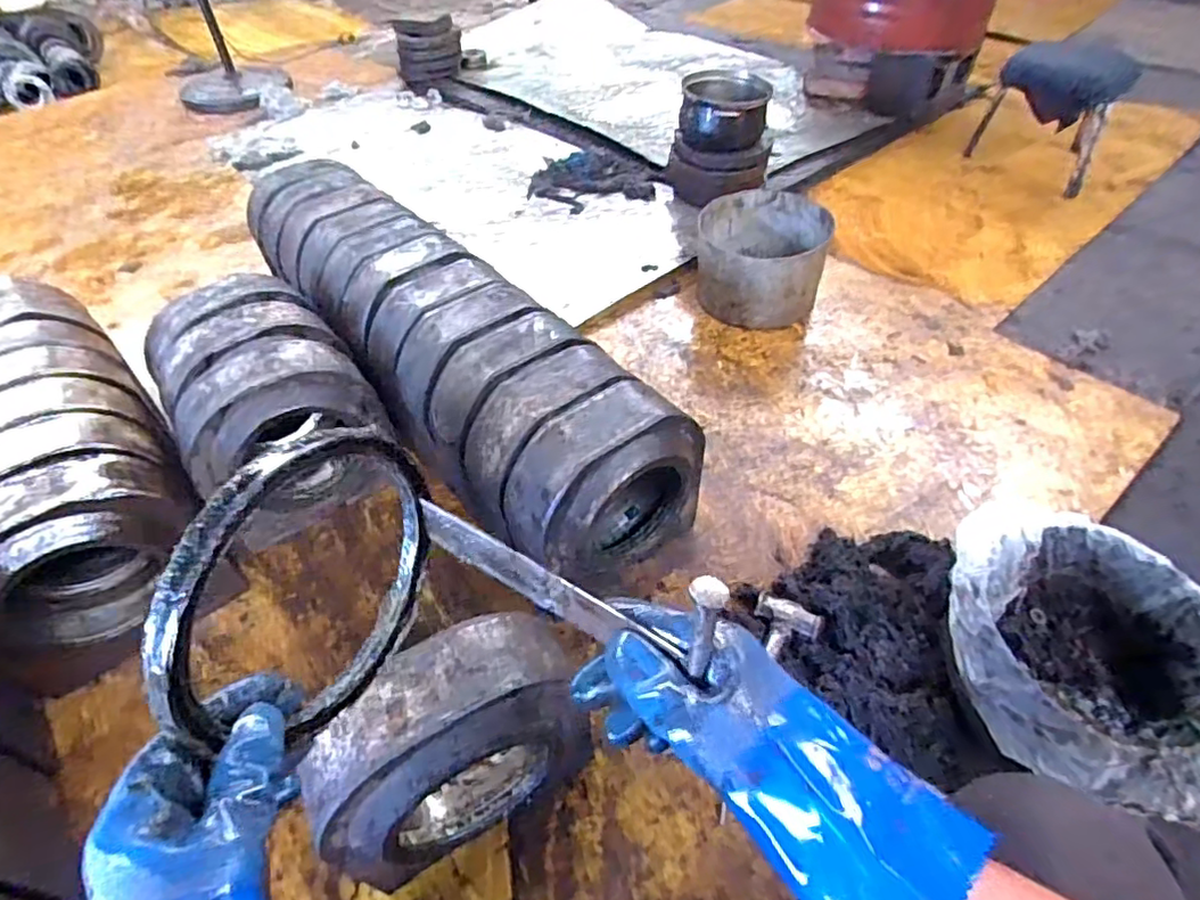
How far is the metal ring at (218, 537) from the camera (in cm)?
39.4
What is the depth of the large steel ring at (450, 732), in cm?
72.7
